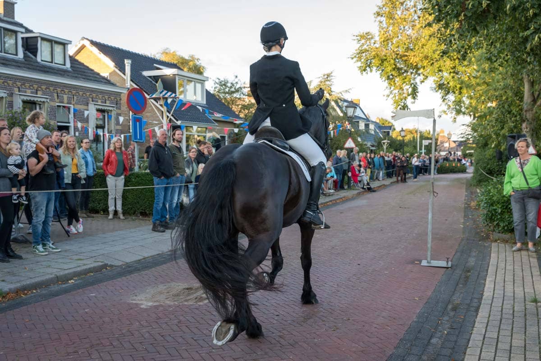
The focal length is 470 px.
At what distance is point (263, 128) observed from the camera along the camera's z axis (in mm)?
4863

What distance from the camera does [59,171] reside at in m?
9.41

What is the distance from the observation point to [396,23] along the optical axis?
28.3 metres

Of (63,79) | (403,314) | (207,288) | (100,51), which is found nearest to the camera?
(207,288)

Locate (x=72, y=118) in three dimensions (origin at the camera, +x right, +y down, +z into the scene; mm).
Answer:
(-9948, -3112, 23812)

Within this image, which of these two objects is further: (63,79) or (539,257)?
(63,79)

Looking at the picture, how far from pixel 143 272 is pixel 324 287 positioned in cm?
282

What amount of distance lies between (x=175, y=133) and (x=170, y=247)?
3.09 meters

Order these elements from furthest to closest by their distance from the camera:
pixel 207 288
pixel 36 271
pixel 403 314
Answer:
1. pixel 36 271
2. pixel 403 314
3. pixel 207 288

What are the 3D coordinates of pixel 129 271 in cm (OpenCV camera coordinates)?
(-219, 141, 735)

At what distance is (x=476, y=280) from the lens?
6836 mm

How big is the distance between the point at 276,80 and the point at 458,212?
12.1 m

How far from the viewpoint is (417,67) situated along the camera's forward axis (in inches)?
1121

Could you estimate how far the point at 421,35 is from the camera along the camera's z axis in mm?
27547

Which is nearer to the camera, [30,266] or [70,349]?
[70,349]

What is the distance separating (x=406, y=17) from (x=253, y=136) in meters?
26.1

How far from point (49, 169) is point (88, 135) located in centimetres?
1749

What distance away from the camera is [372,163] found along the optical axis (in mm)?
30375

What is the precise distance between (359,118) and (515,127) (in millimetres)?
57879

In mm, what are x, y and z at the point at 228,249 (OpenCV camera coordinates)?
(-348, 578, 3959)

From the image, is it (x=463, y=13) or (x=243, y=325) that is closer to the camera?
(x=243, y=325)

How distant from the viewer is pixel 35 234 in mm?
7965

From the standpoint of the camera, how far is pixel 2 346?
427cm
